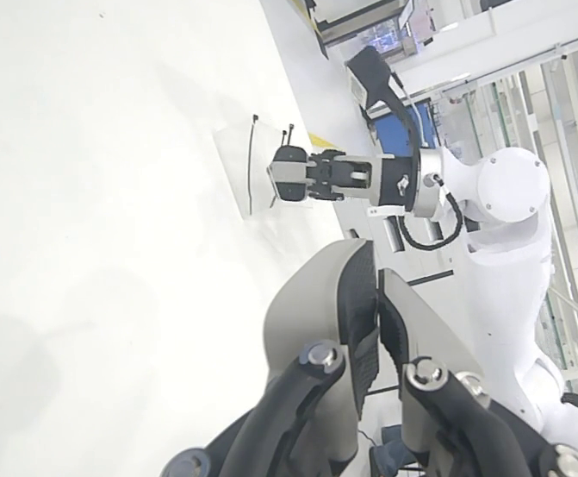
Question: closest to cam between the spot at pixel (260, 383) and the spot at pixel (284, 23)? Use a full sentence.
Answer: Checking the spot at pixel (260, 383) against the spot at pixel (284, 23), the one with less depth is the spot at pixel (260, 383).

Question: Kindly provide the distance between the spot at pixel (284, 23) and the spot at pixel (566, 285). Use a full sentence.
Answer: The distance from the spot at pixel (284, 23) to the spot at pixel (566, 285) is 447.0 centimetres.

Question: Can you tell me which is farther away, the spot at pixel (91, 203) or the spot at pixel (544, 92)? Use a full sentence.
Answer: Of the spot at pixel (91, 203) and the spot at pixel (544, 92), the one with the larger depth is the spot at pixel (544, 92).

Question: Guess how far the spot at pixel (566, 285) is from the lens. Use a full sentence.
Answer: The estimated depth of the spot at pixel (566, 285) from the camera is 447.4 centimetres.

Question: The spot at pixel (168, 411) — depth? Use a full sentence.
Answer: The scene depth at the spot at pixel (168, 411) is 25.5 centimetres.

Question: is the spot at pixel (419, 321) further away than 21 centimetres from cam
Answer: no

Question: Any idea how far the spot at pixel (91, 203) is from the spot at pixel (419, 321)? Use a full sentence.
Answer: The vector from the spot at pixel (91, 203) to the spot at pixel (419, 321) has a length of 22.3 centimetres.

